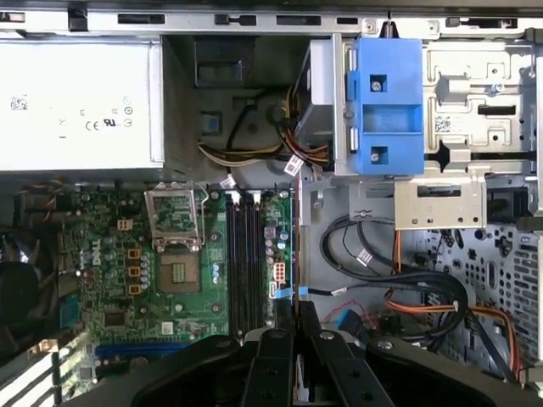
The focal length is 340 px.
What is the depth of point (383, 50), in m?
0.198
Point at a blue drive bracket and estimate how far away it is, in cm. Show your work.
Pixel: (385, 84)
Edge pixels: (383, 39), (386, 175)
Size in the image = √((386 - 383)² + (175 - 39)²) = 136 px
True size ≈ 8.2 cm
Distance = focal length · true size / size in the image = 340 · 8.2 / 136 = 20.5 cm
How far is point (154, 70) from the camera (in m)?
0.204
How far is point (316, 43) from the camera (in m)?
0.207
